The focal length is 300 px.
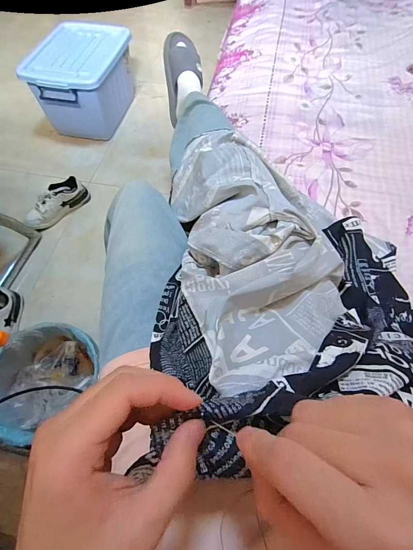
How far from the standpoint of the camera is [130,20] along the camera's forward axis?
2.113 m

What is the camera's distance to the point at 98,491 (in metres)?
0.139

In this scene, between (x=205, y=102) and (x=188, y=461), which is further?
(x=205, y=102)

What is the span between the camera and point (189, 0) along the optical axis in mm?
2066

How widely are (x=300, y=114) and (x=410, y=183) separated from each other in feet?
1.074

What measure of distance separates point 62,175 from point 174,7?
1650 millimetres

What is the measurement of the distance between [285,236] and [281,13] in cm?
107.4

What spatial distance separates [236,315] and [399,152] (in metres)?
0.694

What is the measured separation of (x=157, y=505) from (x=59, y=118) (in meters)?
1.540

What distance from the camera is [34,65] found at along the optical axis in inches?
47.75

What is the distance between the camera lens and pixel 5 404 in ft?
2.101

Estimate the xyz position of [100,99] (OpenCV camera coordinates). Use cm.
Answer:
(-44.6, -73.7, 127.9)

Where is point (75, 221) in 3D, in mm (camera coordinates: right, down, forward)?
(-540, -222, 1250)

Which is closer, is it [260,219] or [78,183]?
[260,219]

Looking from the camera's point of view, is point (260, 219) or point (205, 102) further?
point (205, 102)

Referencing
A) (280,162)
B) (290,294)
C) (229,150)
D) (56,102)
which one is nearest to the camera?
(290,294)

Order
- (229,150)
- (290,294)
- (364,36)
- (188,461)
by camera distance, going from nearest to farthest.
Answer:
(188,461)
(290,294)
(229,150)
(364,36)

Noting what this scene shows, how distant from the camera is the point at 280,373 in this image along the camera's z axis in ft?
0.971

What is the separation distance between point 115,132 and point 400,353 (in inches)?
59.45

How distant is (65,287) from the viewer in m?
1.099

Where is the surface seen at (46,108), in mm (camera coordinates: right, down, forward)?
(-687, -714, 1304)

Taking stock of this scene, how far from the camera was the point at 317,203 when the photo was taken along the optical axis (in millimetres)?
679

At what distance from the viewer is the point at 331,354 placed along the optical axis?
318mm
